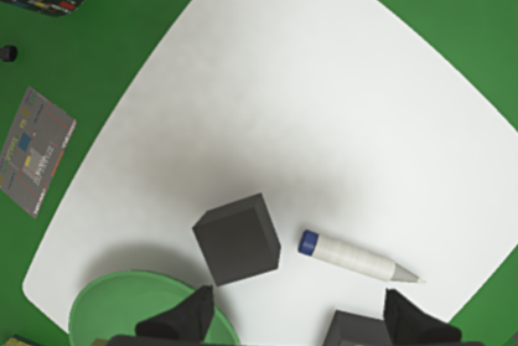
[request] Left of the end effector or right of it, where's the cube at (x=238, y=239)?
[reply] That's left.
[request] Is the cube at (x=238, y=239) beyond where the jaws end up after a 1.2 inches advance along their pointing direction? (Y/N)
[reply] Y
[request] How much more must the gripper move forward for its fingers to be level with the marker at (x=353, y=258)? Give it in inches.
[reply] Roughly 3.4 inches ahead of the tips.
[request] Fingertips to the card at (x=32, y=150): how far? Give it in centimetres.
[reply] 22.8 centimetres from the fingertips.
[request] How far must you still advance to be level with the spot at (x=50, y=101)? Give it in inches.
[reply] Still 4.1 inches.
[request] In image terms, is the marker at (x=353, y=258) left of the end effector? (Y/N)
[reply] N
